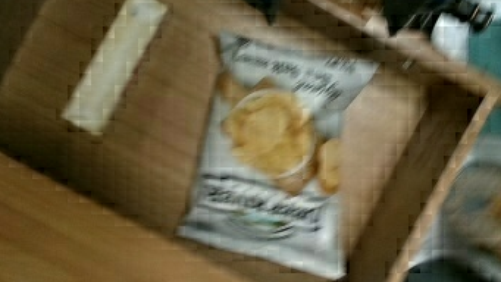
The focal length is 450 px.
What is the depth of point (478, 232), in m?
0.372
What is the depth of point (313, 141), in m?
0.346
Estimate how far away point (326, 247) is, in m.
0.361
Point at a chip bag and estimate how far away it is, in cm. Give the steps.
Position in the image: (265, 206)
Edge pixels: (259, 256), (304, 51)
Size in pixels = √((304 - 259)² + (256 - 51)²) = 210 px
Physical size ≈ 16.9 cm
Depth = focal length · physical size / size in pixels = 450 · 16.9 / 210 = 36.2 cm
